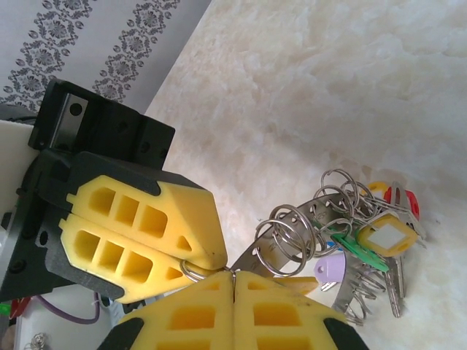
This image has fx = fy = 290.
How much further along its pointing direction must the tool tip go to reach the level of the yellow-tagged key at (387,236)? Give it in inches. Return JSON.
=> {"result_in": 2.4}
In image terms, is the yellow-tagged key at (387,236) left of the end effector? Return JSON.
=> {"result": false}
